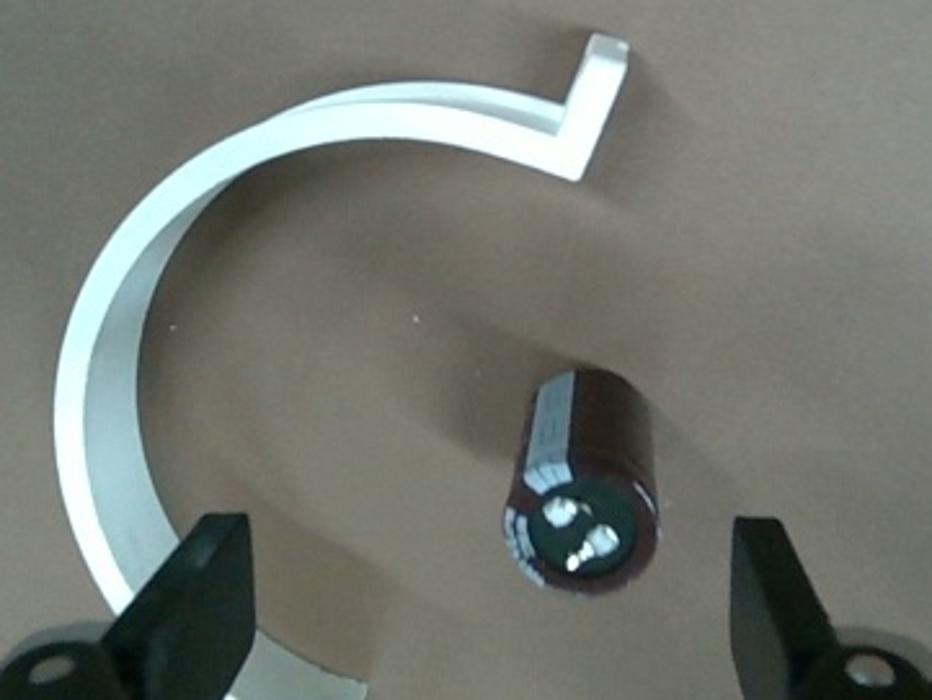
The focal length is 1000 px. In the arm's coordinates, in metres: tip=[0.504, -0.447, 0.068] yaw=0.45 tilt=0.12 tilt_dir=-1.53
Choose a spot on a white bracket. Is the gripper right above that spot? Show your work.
White bracket: pixel (104, 357)
Going straight down, the gripper lands at: (504, 513)
Error right in the image ≈ -0.091 m
Error up in the image ≈ 0.019 m
Image right, in the arm's axes = (cos(yaw), sin(yaw)) = (cos(0.45), sin(0.45)) = (0.900, 0.435)
Image up, in the arm's axes = (-sin(yaw), cos(yaw)) = (-0.435, 0.900)
Move = error right · image right + error up · image up = -0.091 · (0.900, 0.435) + 0.019 · (-0.435, 0.900) = (-0.090, -0.022) m
Goal = tip + move = (0.504, -0.447) + (-0.090, -0.022) = (0.414, -0.469) m
Distance to move = √((-0.090)² + (-0.022)²) = 0.093 m
Lined up (within 0.02 m)? 0.093 ≥ 0.02, so no
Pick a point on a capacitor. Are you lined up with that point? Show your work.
Capacitor: pixel (582, 479)
Going straight down, the gripper lands at: (504, 513)
Error right in the image ≈ 0.014 m
Error up in the image ≈ 0.008 m
Image right, in the arm's axes = (cos(yaw), sin(yaw)) = (cos(0.45), sin(0.45)) = (0.900, 0.435)
Image up, in the arm's axes = (-sin(yaw), cos(yaw)) = (-0.435, 0.900)
Move = error right · image right + error up · image up = 0.014 · (0.900, 0.435) + 0.008 · (-0.435, 0.900) = (0.009, 0.013) m
Goal = tip + move = (0.504, -0.447) + (0.009, 0.013) = (0.513, -0.434) m
Distance to move = √(0.009² + 0.013²) = 0.016 m
Lined up (within 0.02 m)? 0.016 < 0.02, so yes
